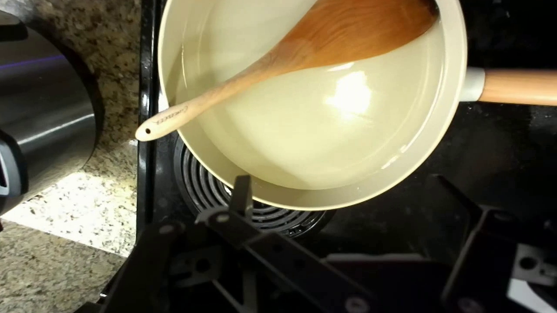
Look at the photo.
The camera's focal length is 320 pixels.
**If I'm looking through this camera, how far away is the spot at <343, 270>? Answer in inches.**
3.7 inches

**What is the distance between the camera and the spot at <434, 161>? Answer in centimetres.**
38.7 centimetres

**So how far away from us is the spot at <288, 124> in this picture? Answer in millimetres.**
388 millimetres

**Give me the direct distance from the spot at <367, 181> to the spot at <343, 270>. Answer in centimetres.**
28.9 centimetres

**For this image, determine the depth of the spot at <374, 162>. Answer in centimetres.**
37.8 centimetres

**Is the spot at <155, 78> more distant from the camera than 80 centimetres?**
No

